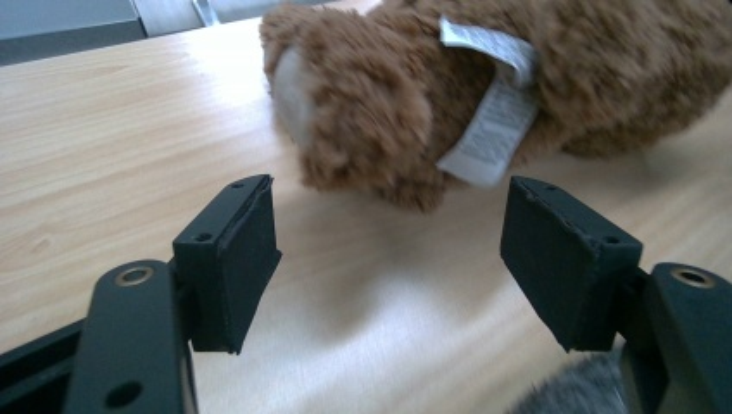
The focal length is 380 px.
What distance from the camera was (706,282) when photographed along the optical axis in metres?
0.066

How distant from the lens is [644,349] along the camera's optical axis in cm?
6.8

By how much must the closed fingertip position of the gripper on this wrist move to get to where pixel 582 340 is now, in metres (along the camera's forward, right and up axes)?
(-0.030, 0.041, -0.033)

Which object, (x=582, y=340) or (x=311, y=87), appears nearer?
(x=582, y=340)

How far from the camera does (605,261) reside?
0.072 metres

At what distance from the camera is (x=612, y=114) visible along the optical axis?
186 mm

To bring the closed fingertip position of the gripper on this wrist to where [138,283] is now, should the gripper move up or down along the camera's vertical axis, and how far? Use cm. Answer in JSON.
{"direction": "down", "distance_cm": 1.9}

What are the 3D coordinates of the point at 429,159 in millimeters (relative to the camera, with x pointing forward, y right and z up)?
(211, 35, 27)

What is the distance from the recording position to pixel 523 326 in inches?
7.88

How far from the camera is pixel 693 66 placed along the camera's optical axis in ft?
0.714

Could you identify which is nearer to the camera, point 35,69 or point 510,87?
point 510,87

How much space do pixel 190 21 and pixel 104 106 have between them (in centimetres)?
151.8

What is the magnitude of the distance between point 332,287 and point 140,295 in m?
0.146

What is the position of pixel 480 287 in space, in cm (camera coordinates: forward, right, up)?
(21.3, 6.5, -4.6)

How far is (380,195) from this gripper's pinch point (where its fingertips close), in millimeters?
141

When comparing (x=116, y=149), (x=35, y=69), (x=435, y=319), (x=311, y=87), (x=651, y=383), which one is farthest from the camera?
(x=35, y=69)

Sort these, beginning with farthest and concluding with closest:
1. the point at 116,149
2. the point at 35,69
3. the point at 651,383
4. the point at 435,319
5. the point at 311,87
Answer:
the point at 35,69 > the point at 116,149 > the point at 435,319 > the point at 311,87 > the point at 651,383

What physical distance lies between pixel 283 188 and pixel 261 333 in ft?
0.315

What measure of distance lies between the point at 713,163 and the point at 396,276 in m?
0.282

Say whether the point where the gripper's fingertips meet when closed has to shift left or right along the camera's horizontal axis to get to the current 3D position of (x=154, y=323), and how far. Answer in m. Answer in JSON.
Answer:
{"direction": "left", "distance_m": 0.038}

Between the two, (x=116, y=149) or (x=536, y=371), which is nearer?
(x=536, y=371)

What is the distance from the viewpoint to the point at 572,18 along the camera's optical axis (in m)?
0.177

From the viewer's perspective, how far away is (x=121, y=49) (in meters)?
0.331

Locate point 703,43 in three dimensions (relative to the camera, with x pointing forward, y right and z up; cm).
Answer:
(21.5, 19.4, 9.4)

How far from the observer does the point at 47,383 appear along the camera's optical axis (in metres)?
0.060

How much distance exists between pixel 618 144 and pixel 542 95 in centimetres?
12.1

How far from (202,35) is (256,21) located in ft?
0.181
